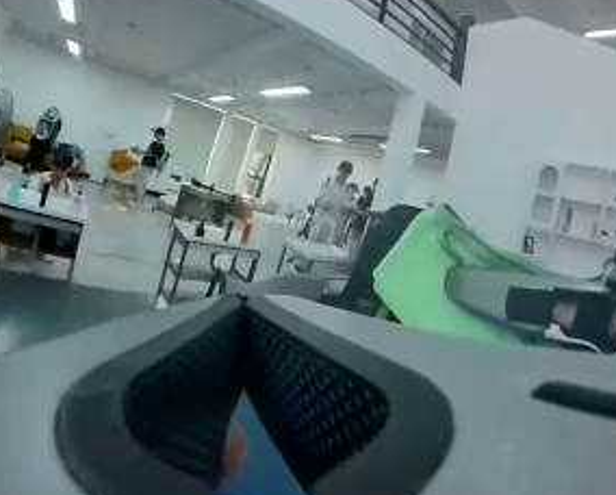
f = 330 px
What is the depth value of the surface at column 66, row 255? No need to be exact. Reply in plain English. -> 1.9 m.
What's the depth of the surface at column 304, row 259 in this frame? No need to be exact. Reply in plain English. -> I'd estimate 3.1 m.
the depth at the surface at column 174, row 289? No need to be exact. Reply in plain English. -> About 2.5 m.
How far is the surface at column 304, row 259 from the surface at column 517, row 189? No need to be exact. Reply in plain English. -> Looks like 2.2 m.
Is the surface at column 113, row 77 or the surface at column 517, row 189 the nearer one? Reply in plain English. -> The surface at column 517, row 189 is closest.
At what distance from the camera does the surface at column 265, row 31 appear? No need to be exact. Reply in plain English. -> 2.8 m from the camera.
